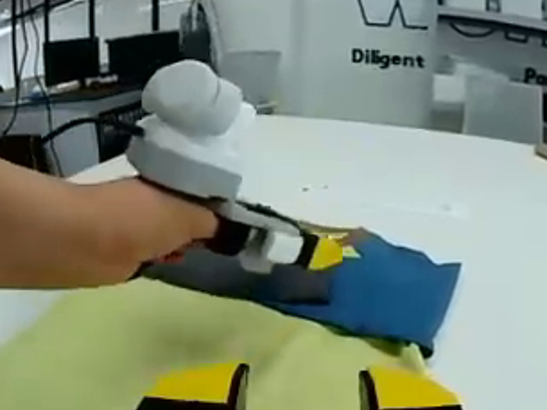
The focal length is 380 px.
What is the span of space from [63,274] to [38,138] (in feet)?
8.323

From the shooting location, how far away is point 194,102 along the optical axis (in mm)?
203

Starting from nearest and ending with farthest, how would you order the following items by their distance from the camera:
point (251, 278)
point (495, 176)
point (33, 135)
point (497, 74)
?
point (251, 278) → point (495, 176) → point (497, 74) → point (33, 135)

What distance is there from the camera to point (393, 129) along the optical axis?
1.027m

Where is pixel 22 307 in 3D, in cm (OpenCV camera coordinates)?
(-26.9, 10.9, 32.9)

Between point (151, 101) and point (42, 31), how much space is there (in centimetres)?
558.3

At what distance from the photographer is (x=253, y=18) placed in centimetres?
242.8

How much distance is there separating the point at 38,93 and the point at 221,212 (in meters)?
2.867

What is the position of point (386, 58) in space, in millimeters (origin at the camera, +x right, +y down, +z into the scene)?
(795, -1046, 2467)

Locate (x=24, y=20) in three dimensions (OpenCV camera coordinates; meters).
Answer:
(-3.649, -2.622, 4.119)

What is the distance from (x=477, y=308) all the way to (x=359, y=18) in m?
2.581

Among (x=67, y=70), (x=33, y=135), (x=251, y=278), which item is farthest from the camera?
(x=67, y=70)

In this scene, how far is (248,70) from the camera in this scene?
7.939 ft

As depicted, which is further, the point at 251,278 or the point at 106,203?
the point at 251,278

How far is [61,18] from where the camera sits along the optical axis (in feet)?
13.024

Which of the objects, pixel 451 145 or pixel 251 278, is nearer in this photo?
pixel 251 278

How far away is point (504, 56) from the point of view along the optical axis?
2.126m

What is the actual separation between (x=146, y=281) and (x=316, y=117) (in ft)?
8.483

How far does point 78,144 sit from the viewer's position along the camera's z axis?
6.971 ft

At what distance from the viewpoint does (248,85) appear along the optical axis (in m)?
2.451

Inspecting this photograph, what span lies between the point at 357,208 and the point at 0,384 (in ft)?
1.626

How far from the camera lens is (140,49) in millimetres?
3298

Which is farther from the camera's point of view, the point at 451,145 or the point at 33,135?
the point at 33,135
